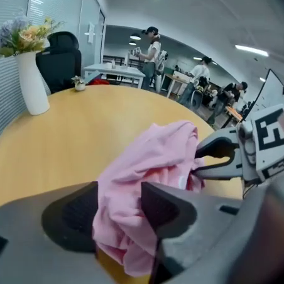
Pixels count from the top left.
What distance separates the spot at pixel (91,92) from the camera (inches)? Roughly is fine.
18

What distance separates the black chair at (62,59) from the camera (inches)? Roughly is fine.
15

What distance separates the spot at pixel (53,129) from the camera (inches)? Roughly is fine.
8

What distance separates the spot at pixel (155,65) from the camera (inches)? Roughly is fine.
56

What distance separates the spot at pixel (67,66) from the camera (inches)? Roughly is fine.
16

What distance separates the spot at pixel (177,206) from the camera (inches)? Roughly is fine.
2

